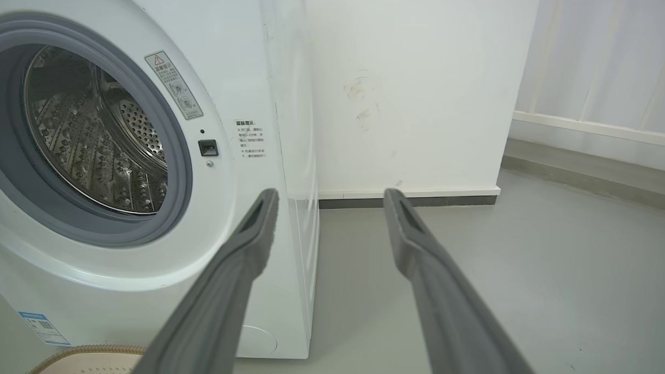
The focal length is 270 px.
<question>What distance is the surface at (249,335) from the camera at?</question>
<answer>Approximately 51.8 centimeters</answer>
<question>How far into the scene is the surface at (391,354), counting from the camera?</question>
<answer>Approximately 58.5 centimeters</answer>
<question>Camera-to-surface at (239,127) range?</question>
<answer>Approximately 31.9 centimeters</answer>
